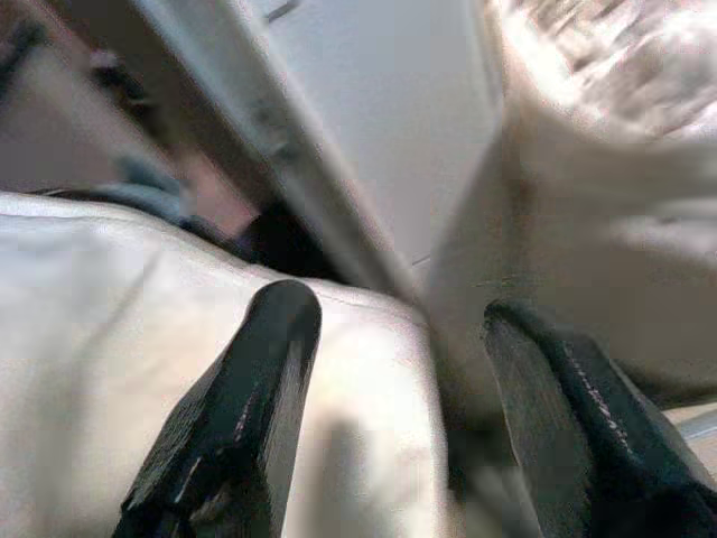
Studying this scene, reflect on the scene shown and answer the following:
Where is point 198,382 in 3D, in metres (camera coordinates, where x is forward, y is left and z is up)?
(0.070, 0.025, -0.017)

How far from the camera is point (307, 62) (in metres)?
0.288

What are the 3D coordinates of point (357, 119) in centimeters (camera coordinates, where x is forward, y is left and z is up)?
(33.1, 0.3, 10.9)

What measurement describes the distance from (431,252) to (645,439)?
40.5 centimetres

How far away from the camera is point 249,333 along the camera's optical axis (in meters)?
0.077

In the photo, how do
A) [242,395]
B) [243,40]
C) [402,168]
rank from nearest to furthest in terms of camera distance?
[242,395] → [243,40] → [402,168]

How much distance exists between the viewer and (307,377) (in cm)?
9.7

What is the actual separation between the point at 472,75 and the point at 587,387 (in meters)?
0.319

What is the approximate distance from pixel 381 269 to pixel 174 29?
0.263 meters

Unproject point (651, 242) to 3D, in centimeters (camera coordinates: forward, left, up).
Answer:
(32.8, -21.0, 2.0)

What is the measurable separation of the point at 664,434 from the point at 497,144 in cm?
36.4

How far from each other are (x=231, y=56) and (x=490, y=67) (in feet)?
0.613

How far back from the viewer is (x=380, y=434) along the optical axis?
0.175 metres

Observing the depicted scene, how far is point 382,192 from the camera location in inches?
15.13

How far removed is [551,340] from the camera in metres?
0.076

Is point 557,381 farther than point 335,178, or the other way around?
point 335,178

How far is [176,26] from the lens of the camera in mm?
259

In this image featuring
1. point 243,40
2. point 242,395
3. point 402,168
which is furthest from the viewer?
point 402,168

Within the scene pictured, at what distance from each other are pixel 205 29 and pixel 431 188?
0.220m

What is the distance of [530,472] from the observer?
8.0cm

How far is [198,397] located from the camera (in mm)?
67

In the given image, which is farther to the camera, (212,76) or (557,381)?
(212,76)
